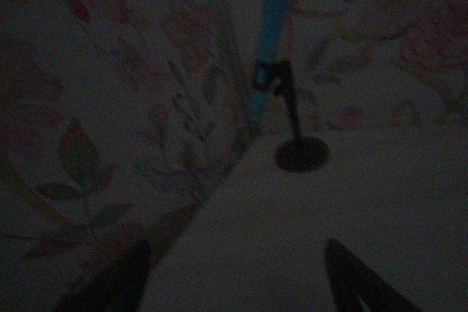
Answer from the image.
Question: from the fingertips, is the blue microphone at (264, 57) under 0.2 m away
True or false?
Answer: False

